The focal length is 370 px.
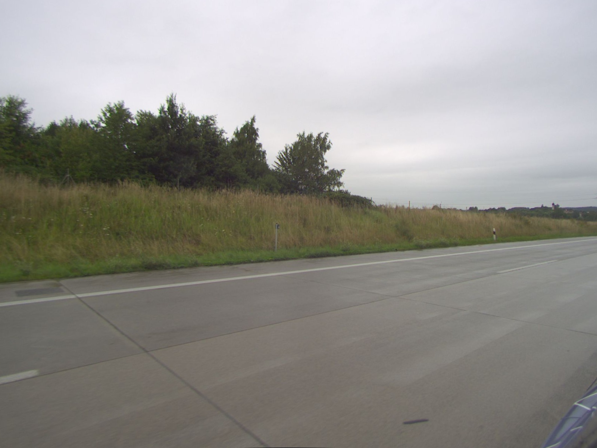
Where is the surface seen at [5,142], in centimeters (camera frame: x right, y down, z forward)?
(-2218, -595, 2740)

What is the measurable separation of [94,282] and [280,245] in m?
10.6

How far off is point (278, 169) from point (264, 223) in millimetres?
28348

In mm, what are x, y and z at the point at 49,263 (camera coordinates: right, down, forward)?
(-6960, 1072, 10170)

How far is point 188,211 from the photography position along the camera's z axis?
60.4ft

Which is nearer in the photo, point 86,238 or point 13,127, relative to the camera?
point 86,238

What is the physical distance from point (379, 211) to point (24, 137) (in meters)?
29.5

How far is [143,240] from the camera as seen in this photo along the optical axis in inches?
599

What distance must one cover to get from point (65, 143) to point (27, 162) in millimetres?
3955

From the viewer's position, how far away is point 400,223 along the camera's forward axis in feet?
90.9

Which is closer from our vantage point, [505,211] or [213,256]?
[213,256]

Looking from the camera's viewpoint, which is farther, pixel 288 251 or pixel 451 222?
pixel 451 222

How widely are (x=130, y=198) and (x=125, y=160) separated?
1854 centimetres

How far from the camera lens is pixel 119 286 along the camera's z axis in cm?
811

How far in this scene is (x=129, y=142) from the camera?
3256 centimetres

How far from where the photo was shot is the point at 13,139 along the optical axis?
30184 millimetres

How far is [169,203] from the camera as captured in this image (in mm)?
18132

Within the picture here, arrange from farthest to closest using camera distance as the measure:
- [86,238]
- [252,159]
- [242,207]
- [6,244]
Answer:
[252,159] → [242,207] → [86,238] → [6,244]

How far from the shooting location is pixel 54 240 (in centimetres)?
1308

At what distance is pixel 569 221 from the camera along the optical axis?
6100cm

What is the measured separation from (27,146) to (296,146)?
28319 millimetres

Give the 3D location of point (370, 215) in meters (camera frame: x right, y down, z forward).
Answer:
(5.42, -0.60, 27.94)

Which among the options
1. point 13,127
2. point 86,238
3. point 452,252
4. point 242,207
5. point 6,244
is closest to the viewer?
point 6,244
